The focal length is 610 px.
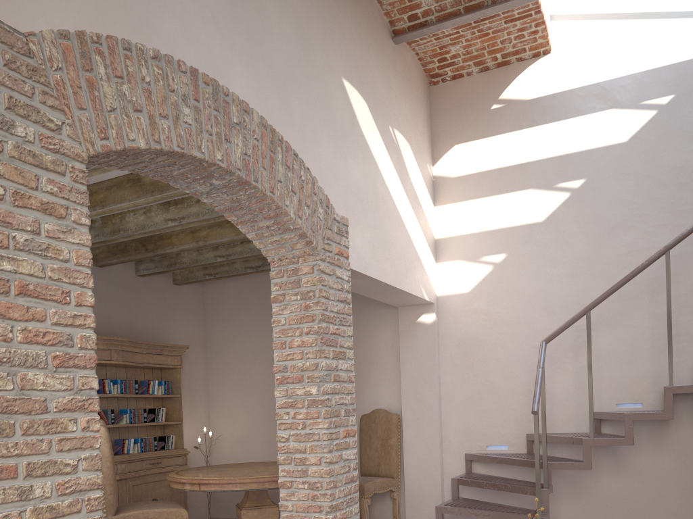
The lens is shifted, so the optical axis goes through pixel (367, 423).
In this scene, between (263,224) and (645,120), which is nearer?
(263,224)

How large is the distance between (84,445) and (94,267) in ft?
13.8

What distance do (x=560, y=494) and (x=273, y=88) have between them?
13.2 ft

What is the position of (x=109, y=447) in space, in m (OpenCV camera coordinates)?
(-1.85, 0.17, 4.41)

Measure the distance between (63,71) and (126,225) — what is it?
2.79 metres

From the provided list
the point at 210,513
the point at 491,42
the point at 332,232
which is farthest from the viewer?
the point at 210,513

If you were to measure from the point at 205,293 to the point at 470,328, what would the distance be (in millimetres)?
3288

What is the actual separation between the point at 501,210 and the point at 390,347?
168 cm

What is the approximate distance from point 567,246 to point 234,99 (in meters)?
3.40

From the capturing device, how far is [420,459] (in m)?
6.09

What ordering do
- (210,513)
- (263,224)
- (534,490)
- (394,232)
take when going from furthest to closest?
(210,513), (394,232), (534,490), (263,224)

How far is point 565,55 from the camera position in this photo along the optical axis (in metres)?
5.45

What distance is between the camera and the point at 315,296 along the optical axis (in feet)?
13.1

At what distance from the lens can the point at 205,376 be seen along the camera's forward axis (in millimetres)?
7281

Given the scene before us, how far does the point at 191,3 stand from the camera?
2.92 metres

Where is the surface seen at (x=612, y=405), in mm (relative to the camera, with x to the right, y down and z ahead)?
(2156, -153, 5388)

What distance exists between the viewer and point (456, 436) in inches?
237

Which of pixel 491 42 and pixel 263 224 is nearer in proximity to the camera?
pixel 263 224

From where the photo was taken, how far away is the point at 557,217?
5.53 metres

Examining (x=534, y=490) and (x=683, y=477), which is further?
(x=683, y=477)

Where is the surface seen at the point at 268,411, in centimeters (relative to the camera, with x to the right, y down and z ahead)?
(-112, -14, 697)

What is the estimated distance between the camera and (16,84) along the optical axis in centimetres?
210

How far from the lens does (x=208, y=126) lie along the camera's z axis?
299 cm
